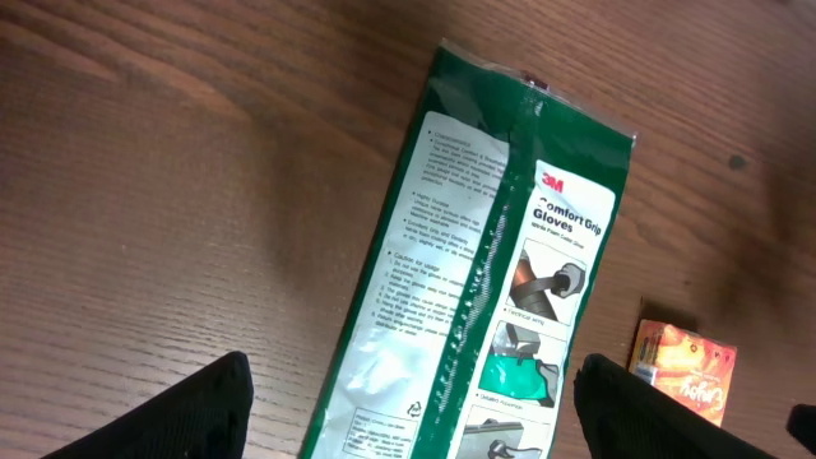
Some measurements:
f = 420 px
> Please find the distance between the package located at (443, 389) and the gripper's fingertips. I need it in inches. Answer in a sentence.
The gap is 5.3 inches.
